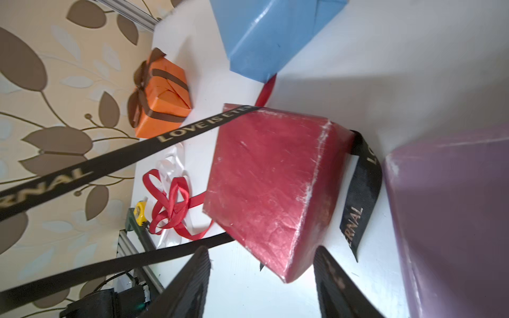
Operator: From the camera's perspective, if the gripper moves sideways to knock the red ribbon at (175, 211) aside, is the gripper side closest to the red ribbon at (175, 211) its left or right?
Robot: Left
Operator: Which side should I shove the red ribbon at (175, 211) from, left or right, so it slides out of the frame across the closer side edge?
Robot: Right
